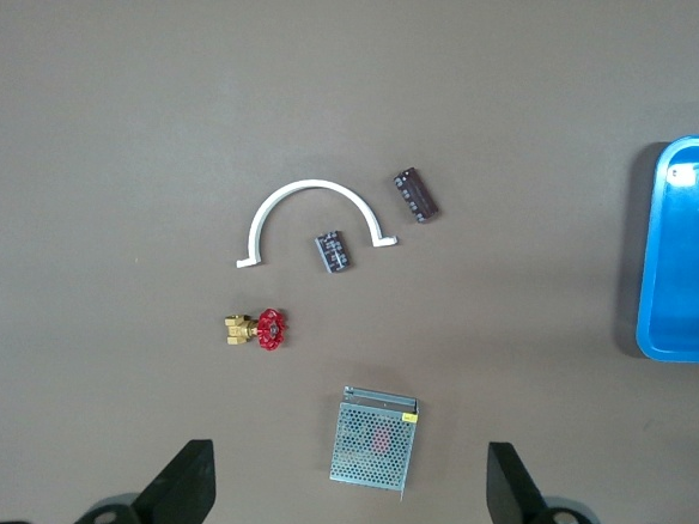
**Question:** How far must I push the gripper forward so the fingertips line up with the smaller near <408, 182>?
**Answer:** 39.8 cm

**Question:** Quick one: is the smaller near <408, 182> leftward of the tool tip? Answer yes or no.
**Answer:** no

**Question:** How should the TCP move vertically in its camera image, up or down, to point straight at the smaller near <408, 182>?
**Answer:** up

